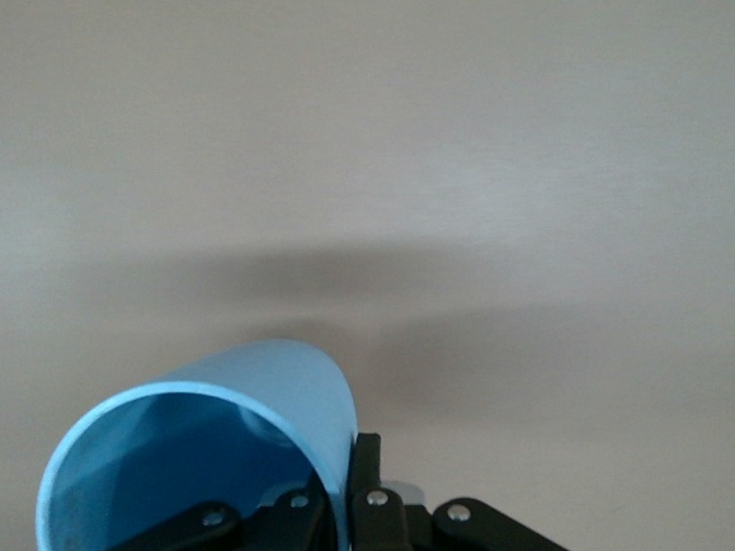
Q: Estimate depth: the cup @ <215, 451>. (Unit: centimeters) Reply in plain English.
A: About 20.2cm from the camera.
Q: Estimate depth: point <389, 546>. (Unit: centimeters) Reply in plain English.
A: About 9.2cm from the camera.
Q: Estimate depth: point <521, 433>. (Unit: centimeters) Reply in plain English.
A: About 28.3cm from the camera.
